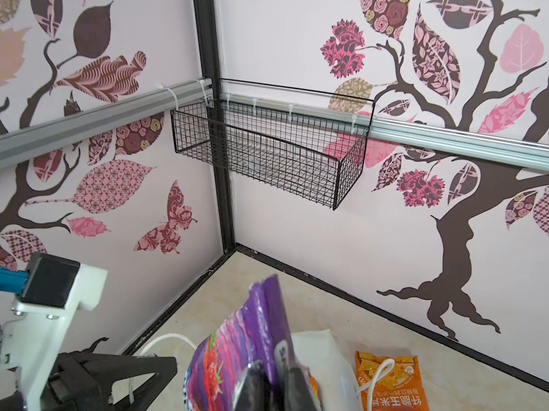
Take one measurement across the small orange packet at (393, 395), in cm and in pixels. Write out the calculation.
Actual size ≈ 10.2 cm
Opposite edges: (371, 402), (422, 388)
Apparent size = √((422 - 371)² + (402 - 388)²) = 53 px
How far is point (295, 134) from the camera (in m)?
0.614
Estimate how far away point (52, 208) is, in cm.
47.1
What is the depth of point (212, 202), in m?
0.815
